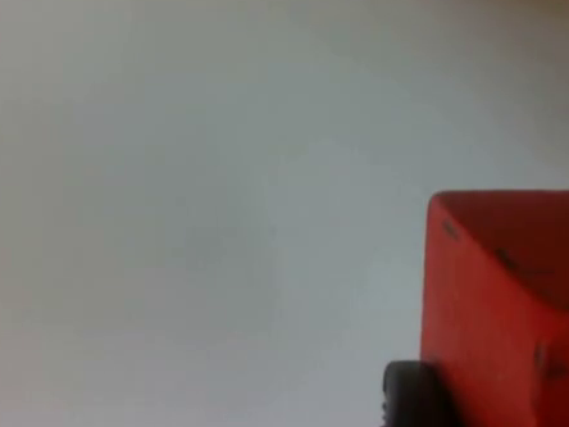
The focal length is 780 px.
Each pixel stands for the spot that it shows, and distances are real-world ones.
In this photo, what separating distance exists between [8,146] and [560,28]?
23.1 centimetres

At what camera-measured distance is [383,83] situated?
323 millimetres

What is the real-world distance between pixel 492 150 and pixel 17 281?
195 mm

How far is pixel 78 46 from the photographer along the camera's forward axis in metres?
0.321

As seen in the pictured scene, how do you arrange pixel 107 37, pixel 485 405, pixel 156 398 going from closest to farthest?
pixel 485 405
pixel 156 398
pixel 107 37

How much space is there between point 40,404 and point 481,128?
203mm

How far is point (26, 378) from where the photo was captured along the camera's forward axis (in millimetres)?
301

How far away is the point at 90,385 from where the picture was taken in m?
0.301

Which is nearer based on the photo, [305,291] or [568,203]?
[568,203]

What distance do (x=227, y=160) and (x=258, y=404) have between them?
3.78 inches

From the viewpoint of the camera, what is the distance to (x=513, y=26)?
328 millimetres

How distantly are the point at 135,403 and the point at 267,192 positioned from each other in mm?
95

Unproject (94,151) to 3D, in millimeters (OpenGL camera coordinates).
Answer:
(-76, 25, -315)

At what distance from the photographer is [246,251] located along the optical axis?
0.311 meters

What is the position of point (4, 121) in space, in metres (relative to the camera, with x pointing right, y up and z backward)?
(-0.111, 0.037, -0.316)

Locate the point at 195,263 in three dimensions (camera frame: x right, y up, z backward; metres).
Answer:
(-0.035, -0.020, -0.309)

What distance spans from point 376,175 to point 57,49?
0.139 meters

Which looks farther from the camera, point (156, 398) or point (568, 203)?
point (156, 398)

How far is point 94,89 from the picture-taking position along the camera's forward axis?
0.319 meters

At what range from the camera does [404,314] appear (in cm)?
30.9

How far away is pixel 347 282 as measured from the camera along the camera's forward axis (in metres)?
0.310

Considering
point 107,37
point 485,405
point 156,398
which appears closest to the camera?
point 485,405

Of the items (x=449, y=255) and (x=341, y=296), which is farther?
(x=341, y=296)
